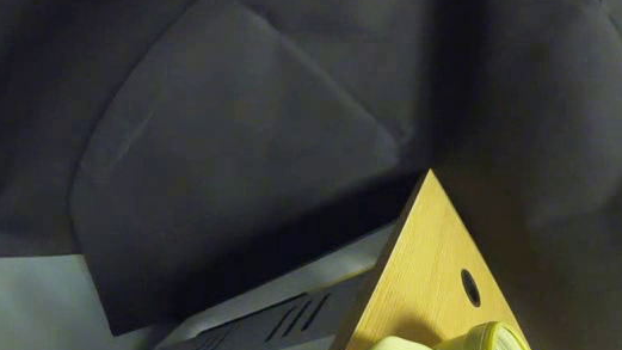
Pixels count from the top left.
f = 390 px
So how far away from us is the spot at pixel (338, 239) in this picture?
27.0 inches.
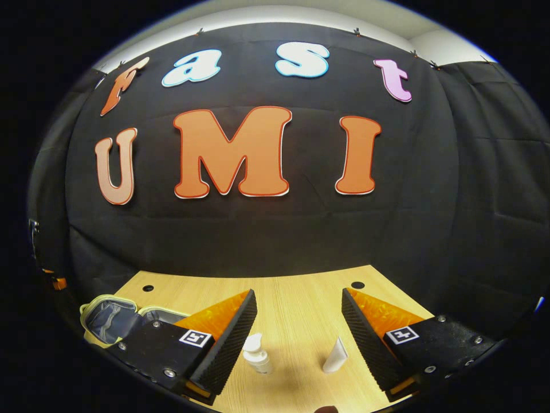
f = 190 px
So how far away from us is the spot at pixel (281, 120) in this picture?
19.2 inches.
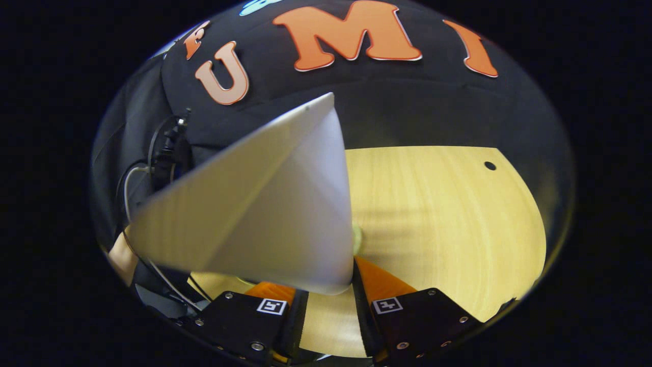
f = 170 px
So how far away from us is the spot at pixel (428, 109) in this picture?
15.7 inches.
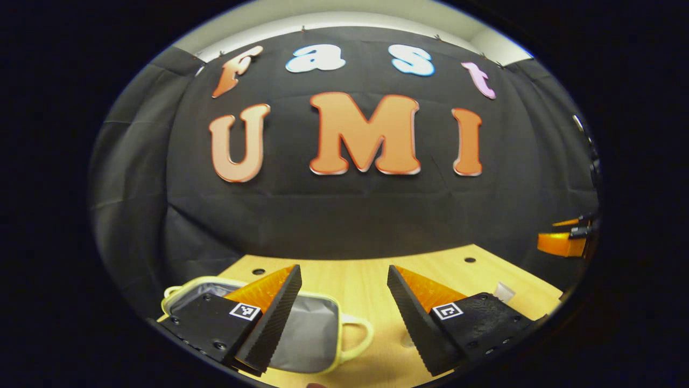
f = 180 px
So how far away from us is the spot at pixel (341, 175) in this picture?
22.7 inches.
